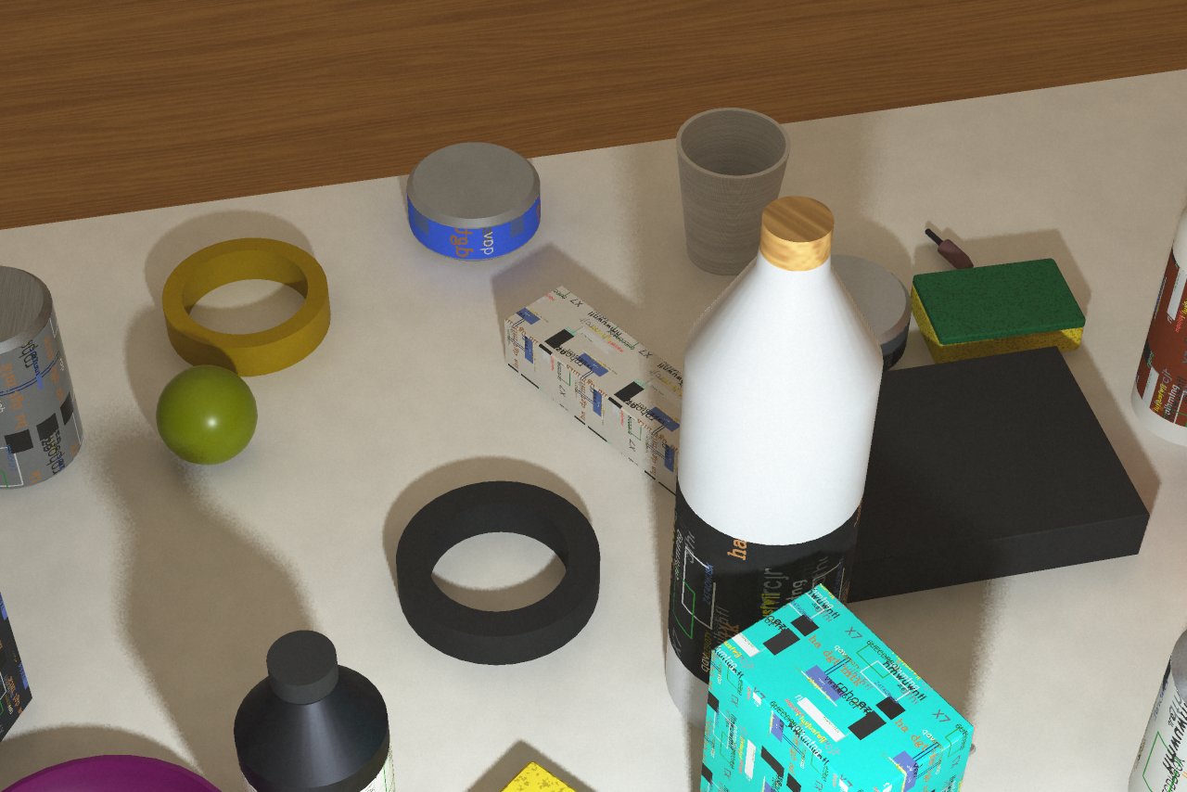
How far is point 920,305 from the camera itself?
1250mm

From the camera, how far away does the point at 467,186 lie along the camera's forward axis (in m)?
1.30

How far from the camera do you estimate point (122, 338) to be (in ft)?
4.09

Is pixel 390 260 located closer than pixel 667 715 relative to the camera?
No

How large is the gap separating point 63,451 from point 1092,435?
1.902 feet

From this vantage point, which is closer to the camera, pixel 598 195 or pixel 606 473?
pixel 606 473

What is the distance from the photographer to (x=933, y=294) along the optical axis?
1.25 meters

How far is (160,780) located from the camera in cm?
98.7

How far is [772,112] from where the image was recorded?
2.42 m

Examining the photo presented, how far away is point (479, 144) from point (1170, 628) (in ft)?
1.75

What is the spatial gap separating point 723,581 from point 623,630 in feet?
0.48

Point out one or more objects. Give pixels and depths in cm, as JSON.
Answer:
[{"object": "box", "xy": [988, 478], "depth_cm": 112.7}]

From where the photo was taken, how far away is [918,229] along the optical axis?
4.356ft

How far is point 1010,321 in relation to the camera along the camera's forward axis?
1229 mm

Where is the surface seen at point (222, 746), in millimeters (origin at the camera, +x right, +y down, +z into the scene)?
(-188, 177, 1037)

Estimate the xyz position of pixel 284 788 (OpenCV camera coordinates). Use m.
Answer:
(-0.135, 0.171, 0.893)

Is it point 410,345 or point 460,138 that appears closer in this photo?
point 410,345

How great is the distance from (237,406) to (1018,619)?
1.456 feet
